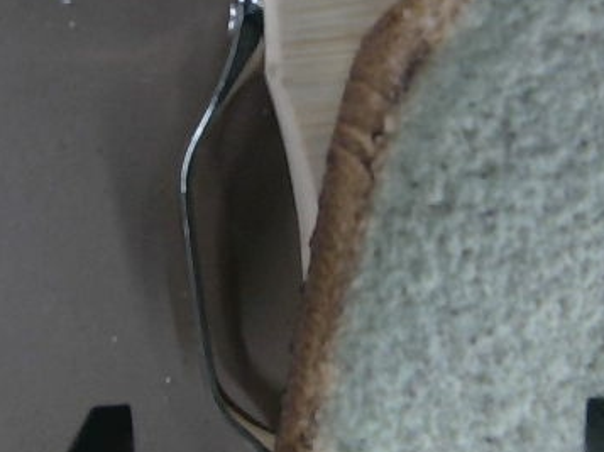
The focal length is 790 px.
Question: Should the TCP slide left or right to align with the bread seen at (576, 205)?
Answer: right

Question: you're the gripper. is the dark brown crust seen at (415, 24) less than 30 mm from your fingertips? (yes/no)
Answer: No

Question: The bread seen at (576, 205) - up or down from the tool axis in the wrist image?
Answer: up

